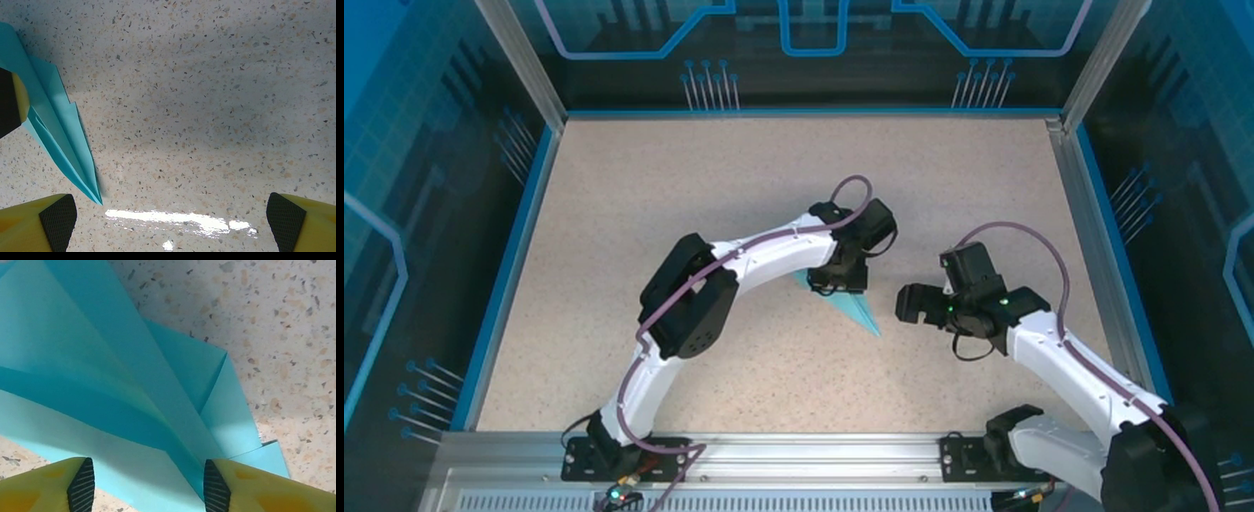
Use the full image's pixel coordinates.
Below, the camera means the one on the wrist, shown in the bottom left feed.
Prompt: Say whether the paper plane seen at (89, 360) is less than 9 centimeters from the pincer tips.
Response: yes

